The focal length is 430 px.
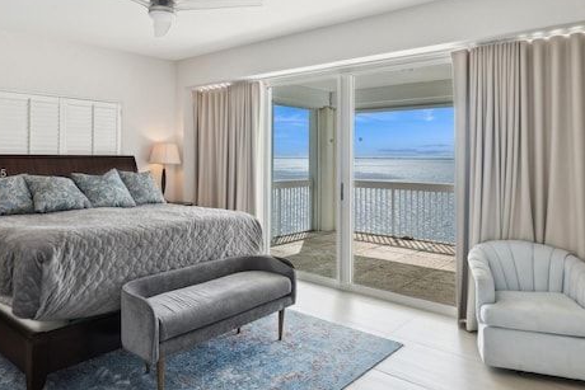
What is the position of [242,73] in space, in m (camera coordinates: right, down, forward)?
(-0.59, -1.43, 4.95)

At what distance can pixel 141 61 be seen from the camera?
529cm

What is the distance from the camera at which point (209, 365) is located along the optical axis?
285 cm

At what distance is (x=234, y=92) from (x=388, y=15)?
6.89 feet

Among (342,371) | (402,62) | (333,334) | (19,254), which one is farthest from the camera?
(402,62)

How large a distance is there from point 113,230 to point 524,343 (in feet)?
8.70

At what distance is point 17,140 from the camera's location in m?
4.17

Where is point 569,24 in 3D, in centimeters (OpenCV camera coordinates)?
(190, -118, 313)

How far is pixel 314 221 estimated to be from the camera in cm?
498

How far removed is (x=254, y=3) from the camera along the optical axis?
8.97 ft

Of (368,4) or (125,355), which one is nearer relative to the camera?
(125,355)

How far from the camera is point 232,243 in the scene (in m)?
3.54

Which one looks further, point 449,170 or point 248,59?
point 248,59

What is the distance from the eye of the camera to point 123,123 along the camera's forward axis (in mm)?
5155

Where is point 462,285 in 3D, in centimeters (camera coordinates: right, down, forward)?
(138, 74, 375)

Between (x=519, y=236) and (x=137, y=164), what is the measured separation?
422 cm

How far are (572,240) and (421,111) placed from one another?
5.20 feet

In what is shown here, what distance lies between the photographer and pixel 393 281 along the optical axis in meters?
4.45

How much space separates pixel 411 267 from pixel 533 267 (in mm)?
1338

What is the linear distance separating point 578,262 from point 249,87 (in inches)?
140

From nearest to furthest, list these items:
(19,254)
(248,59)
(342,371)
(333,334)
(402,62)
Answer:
(19,254) → (342,371) → (333,334) → (402,62) → (248,59)

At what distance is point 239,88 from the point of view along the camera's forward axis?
517cm

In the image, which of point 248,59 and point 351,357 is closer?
point 351,357
